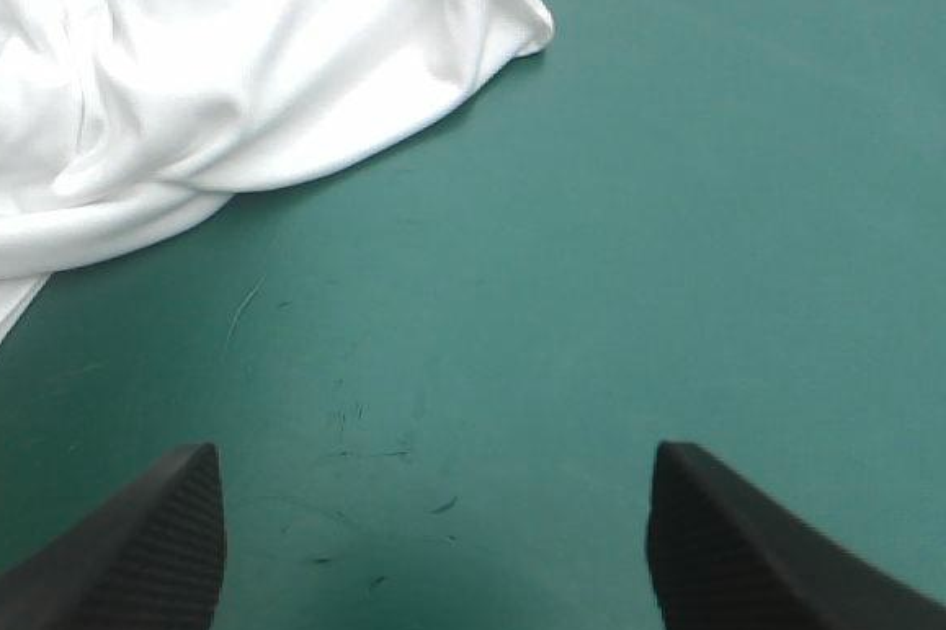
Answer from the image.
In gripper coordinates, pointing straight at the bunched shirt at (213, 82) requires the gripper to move up.
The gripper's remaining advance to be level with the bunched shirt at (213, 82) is 168 millimeters.
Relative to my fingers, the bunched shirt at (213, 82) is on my left.
